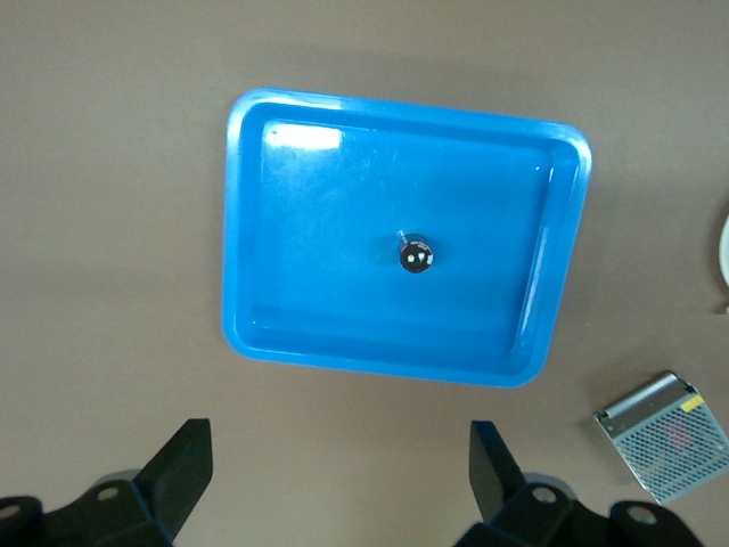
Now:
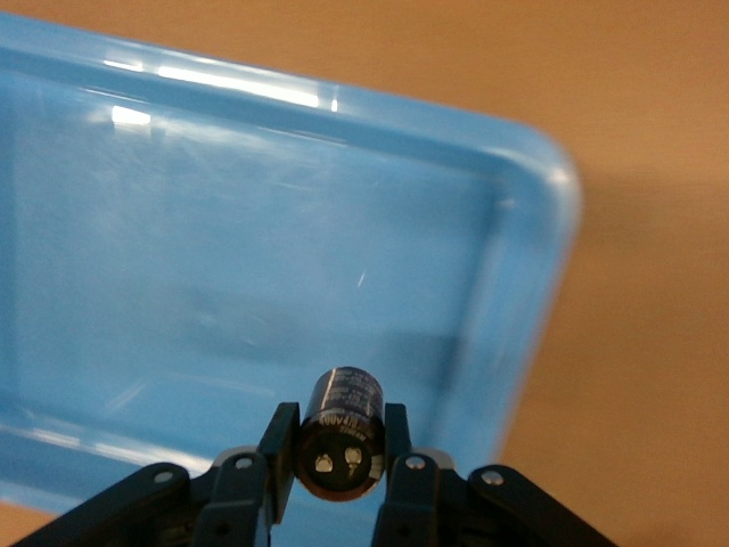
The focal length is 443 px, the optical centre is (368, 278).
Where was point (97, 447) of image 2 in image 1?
[330, 332]
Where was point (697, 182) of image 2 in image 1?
[651, 143]
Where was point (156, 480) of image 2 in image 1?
on the gripper
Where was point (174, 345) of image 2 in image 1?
[378, 264]
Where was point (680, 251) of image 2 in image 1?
[647, 179]
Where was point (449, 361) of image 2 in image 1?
[532, 253]
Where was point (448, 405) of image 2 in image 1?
[533, 278]
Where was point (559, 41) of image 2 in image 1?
[578, 81]
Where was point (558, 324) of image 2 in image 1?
[588, 226]
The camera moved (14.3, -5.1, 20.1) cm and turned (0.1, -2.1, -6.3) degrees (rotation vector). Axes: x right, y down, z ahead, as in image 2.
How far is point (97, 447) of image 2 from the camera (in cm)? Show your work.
Match in image 1: (330, 332)
Lens distortion: small
Corrected for the turn = (330, 332) rotated by (-0.1, 2.1, 6.3) degrees = (341, 329)
Disparity in x = 341 - 97 = 244 px
Pixels from centre = 341 - 368 = -27 px
Depth = (focal length × move right - pixels from centre × move ahead) / disparity = (443 × 14.3 - (-27) × 20.1) / 244 = (6334.9 - (-542.7)) / 244 = 6877.6 / 244 = 28.2 cm
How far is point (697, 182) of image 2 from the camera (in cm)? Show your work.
Match in image 1: (651, 143)
Lens distortion: small
Corrected for the turn = (651, 143) rotated by (-0.1, 2.1, 6.3) degrees = (688, 174)
Disparity in x = 688 - 697 = -9 px, too small to triangulate
Depth by eye ≈ 21.4 cm
